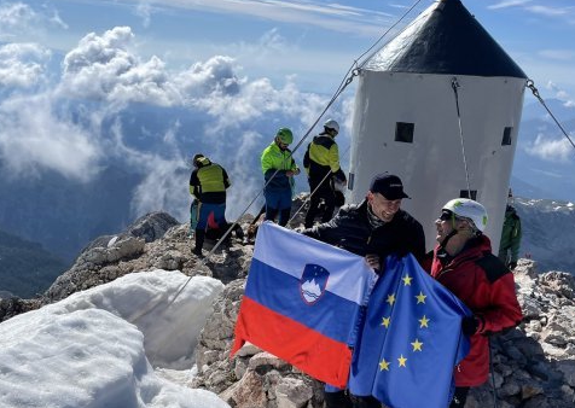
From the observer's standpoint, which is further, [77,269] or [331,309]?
[77,269]

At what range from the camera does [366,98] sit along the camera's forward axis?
36.5ft

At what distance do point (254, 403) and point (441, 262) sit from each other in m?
3.40

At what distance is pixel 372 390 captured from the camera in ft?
22.0

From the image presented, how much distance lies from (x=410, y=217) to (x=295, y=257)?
1.72 metres

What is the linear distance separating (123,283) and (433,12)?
874cm

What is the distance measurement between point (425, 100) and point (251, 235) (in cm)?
926

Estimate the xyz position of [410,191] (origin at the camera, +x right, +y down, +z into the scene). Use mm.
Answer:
(2326, -237, 11054)

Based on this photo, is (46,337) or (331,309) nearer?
(46,337)

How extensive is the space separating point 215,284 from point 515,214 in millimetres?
8923

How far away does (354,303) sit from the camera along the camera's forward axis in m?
7.08

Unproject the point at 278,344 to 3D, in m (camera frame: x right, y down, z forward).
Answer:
(-0.12, 1.92, 7.89)

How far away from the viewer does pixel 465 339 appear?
598cm

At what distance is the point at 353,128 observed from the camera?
11886mm

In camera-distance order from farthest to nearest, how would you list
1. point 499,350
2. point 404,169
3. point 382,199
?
point 404,169 > point 499,350 > point 382,199

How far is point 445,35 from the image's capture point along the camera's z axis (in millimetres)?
10733

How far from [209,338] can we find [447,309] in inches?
247

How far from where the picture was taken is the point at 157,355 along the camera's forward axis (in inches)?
479

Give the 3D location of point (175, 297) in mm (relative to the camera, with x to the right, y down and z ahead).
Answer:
(-2467, 2070, 12762)

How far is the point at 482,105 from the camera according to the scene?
10.5 m

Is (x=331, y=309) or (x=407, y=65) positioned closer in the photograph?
(x=331, y=309)

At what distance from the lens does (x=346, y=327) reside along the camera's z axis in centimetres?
715

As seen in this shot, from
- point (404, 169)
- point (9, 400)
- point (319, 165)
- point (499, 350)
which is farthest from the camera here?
point (319, 165)
